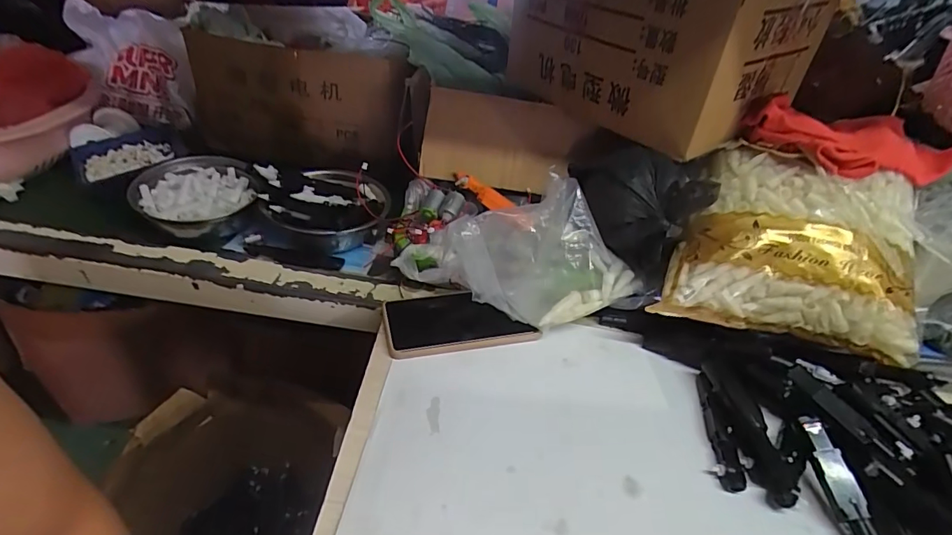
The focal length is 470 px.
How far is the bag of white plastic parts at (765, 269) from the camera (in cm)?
48.0
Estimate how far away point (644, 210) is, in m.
0.48
